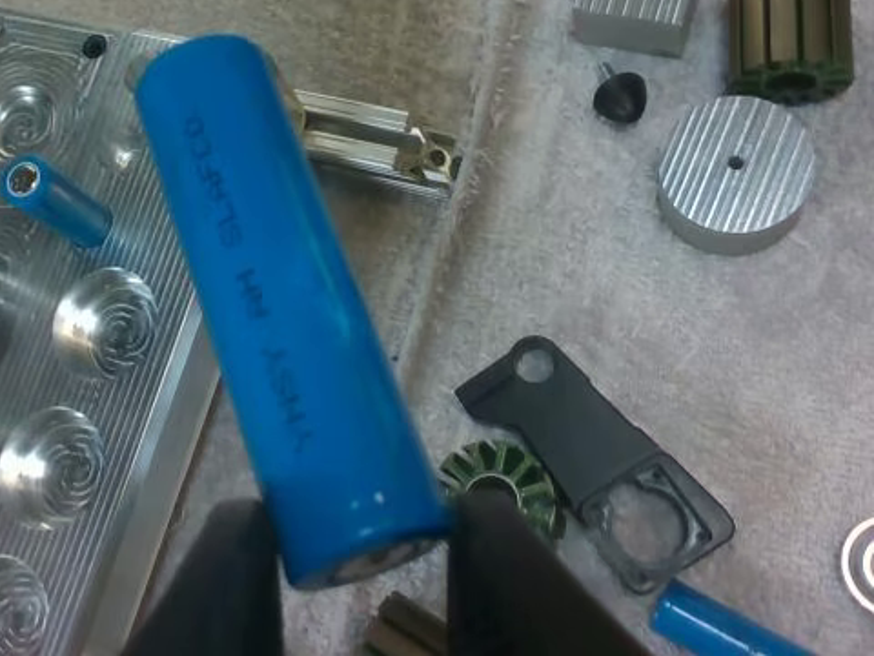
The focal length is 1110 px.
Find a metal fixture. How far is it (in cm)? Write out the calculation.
Pixel: (738, 163)
Edges: (701, 249), (769, 104)
Apparent span = √((769 - 701)² + (249 - 104)²) = 160 px
Physical span ≈ 5.4 cm
Depth = focal length · physical span / apparent span = 1110 · 5.4 / 160 = 37.5 cm
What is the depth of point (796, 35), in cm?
37.4
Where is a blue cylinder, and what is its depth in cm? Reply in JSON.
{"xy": [337, 454], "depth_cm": 9.6}
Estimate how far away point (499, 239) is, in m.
0.420
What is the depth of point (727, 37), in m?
0.418
